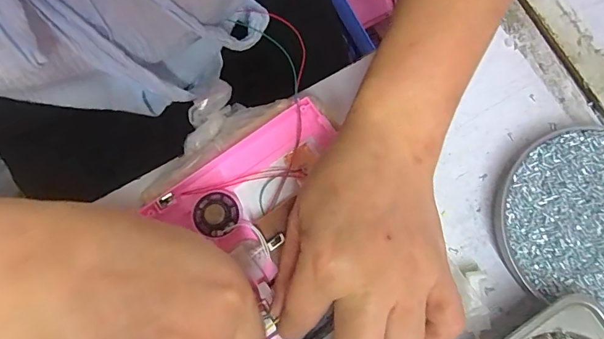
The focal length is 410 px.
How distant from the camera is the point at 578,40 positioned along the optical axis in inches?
12.05

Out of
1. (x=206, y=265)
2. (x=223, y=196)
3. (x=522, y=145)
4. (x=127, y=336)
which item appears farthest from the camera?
(x=522, y=145)

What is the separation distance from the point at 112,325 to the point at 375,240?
0.367ft

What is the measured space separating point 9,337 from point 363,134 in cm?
16.6

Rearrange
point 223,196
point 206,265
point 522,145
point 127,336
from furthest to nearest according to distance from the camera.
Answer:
point 522,145 > point 223,196 > point 206,265 > point 127,336

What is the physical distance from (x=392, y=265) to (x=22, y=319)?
0.481 feet

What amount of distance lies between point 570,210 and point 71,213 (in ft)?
0.99

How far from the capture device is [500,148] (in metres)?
0.30

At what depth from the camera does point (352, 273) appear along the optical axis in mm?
187

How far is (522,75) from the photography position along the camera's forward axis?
0.31m

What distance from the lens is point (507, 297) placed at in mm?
285

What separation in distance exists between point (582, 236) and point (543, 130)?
0.272ft

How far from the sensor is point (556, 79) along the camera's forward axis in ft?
1.01

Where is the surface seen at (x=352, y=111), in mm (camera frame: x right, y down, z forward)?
(29, -33, 226)

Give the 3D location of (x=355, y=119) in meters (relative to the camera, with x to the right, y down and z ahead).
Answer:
(0.030, -0.027, 0.222)

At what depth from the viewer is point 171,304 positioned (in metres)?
0.17

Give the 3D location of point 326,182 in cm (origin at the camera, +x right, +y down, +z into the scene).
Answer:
(1.3, 0.6, 20.8)

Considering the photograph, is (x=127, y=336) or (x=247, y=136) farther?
(x=247, y=136)

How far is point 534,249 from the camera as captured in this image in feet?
0.90

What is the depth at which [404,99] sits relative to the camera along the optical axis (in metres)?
0.21

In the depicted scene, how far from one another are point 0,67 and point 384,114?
0.668 ft

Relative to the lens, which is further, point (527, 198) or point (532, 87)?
point (532, 87)

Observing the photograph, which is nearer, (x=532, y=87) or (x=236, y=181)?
(x=236, y=181)
